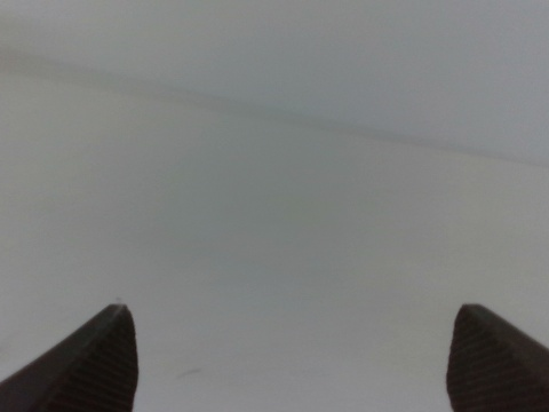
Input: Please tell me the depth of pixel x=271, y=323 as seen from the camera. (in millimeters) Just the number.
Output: 434
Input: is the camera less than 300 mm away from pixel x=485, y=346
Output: yes
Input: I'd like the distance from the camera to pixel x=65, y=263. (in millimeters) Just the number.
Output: 466
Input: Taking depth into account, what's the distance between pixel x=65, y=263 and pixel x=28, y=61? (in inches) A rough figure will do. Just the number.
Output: 15
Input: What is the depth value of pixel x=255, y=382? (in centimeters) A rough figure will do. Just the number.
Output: 39
